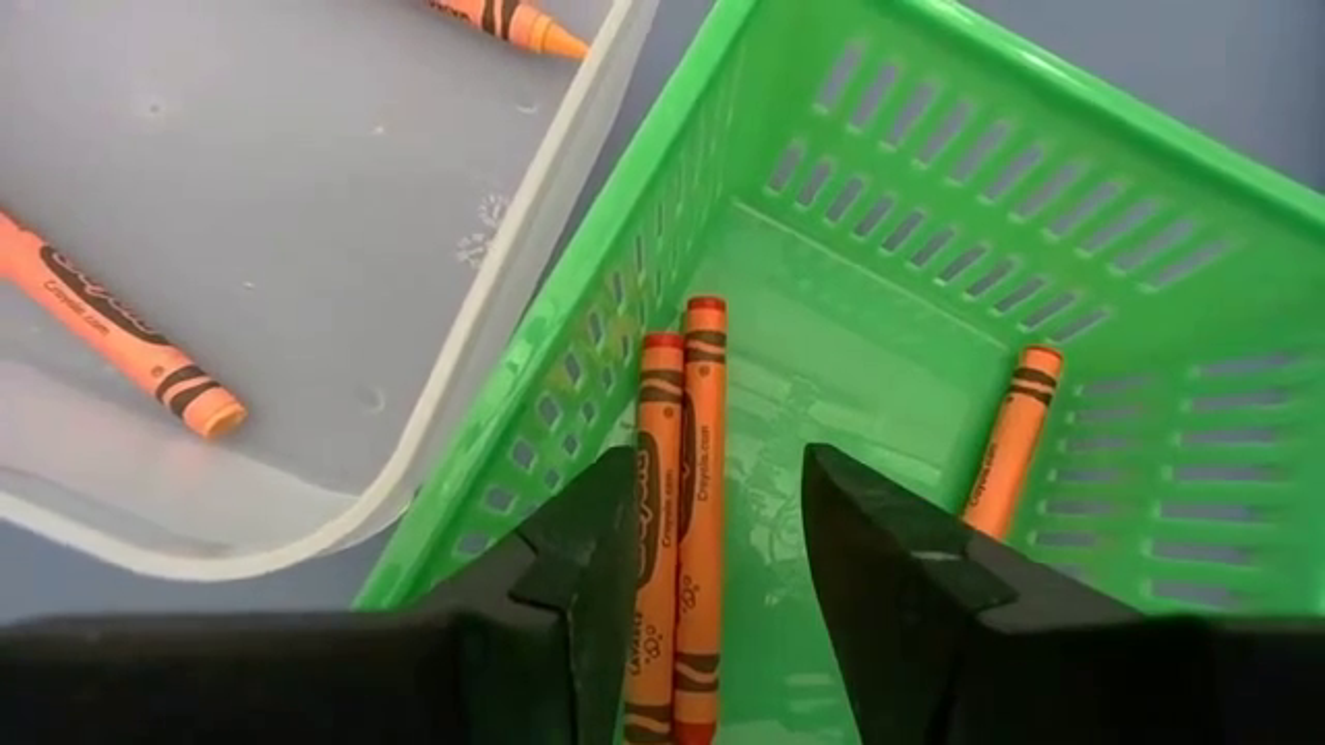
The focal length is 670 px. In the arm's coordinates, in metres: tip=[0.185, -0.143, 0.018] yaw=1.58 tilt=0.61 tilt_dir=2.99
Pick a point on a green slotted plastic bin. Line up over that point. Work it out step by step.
Green slotted plastic bin: at (936, 207)
Where the gripper would land: (711, 494)
Gap right in the picture ≈ 0.045 m
Gap up in the picture ≈ 0.056 m
Picture right, in the arm's axes = (cos(yaw), sin(yaw)) = (cos(1.58), sin(1.58)) = (-0.009, 1.000)
Picture up, in the arm's axes = (-sin(yaw), cos(yaw)) = (-1.000, -0.009)
Move = gap right · picture right + gap up · picture up = 0.045 · (-0.009, 1.000) + 0.056 · (-1.000, -0.009) = (-0.056, 0.044) m
New position = tip + move = (0.185, -0.143) + (-0.056, 0.044) = (0.129, -0.099) m
Length of the move = √((-0.056)² + 0.044²) = 0.071 m
Already lined up (within 0.02 m)? 0.071 ≥ 0.02, so no
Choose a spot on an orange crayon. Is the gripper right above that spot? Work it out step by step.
Orange crayon: at (707, 309)
Where the gripper would land: (711, 494)
Gap right in the picture ≈ -0.001 m
Gap up in the picture ≈ 0.036 m
Picture right, in the arm's axes = (cos(yaw), sin(yaw)) = (cos(1.58), sin(1.58)) = (-0.009, 1.000)
Picture up, in the arm's axes = (-sin(yaw), cos(yaw)) = (-1.000, -0.009)
Move = gap right · picture right + gap up · picture up = -0.001 · (-0.009, 1.000) + 0.036 · (-1.000, -0.009) = (-0.036, -0.001) m
New position = tip + move = (0.185, -0.143) + (-0.036, -0.001) = (0.149, -0.144) m
Length of the move = √((-0.036)² + (-0.001)²) = 0.036 m
Lined up (within 0.02 m)? 0.036 ≥ 0.02, so no
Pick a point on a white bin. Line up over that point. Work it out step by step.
White bin: at (274, 156)
Where the gripper would land: (711, 494)
Gap right in the picture ≈ -0.090 m
Gap up in the picture ≈ 0.069 m
Picture right, in the arm's axes = (cos(yaw), sin(yaw)) = (cos(1.58), sin(1.58)) = (-0.009, 1.000)
Picture up, in the arm's axes = (-sin(yaw), cos(yaw)) = (-1.000, -0.009)
Move = gap right · picture right + gap up · picture up = -0.090 · (-0.009, 1.000) + 0.069 · (-1.000, -0.009) = (-0.068, -0.091) m
New position = tip + move = (0.185, -0.143) + (-0.068, -0.091) = (0.117, -0.234) m
Length of the move = √((-0.068)² + (-0.091)²) = 0.114 m
Already lined up (within 0.02 m)? 0.114 ≥ 0.02, so no
